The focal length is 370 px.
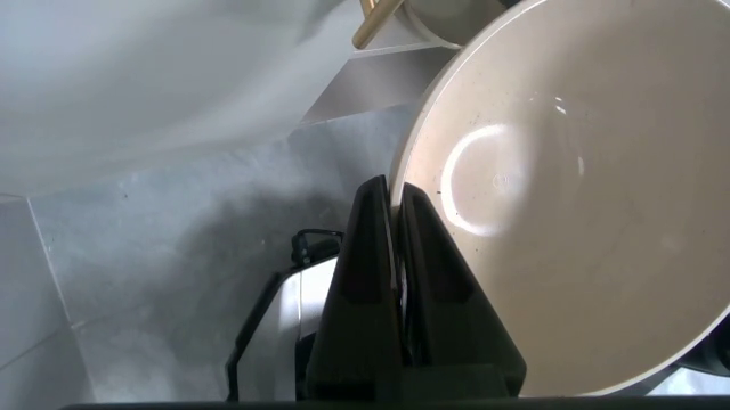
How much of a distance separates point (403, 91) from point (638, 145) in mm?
625

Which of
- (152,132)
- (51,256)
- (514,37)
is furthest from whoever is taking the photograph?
(51,256)

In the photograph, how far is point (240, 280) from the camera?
2.462 ft

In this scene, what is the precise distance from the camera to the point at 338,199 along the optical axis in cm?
80.9

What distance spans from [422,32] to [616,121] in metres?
0.338

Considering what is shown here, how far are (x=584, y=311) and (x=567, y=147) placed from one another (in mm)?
75

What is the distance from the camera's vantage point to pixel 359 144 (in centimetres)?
81.3

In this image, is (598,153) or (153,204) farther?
(153,204)

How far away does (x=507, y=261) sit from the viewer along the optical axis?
178mm

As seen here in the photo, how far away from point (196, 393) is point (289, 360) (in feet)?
1.010

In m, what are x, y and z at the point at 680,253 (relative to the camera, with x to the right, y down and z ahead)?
(0.135, 0.019, 0.155)

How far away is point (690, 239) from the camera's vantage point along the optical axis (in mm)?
153

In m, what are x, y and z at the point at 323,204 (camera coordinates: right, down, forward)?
(-0.085, -0.010, 0.800)

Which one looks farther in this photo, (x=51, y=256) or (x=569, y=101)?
(x=51, y=256)

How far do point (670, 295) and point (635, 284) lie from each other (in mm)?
13

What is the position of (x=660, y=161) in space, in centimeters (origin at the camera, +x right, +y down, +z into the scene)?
(12.8, -2.1, 15.7)

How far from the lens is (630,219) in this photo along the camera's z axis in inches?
6.62

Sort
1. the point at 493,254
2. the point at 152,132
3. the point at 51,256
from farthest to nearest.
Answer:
the point at 51,256 > the point at 152,132 > the point at 493,254

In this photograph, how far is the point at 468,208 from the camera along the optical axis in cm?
17.2

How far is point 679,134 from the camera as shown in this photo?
0.150 metres

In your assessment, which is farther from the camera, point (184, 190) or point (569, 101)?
point (184, 190)

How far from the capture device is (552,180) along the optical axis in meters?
0.176

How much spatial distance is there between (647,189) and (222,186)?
0.681 metres
